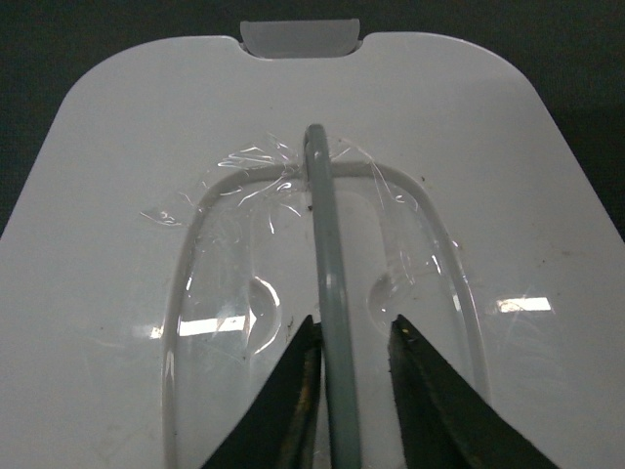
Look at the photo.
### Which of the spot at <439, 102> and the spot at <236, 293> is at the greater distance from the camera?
The spot at <439, 102>

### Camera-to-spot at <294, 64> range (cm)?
Approx. 18.2 centimetres

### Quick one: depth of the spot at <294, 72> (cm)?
Approx. 17.9 centimetres

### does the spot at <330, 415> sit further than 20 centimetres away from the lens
Nope

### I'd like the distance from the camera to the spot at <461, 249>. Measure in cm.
Approx. 13.3 centimetres

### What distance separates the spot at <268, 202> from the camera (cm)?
Approx. 14.2 centimetres

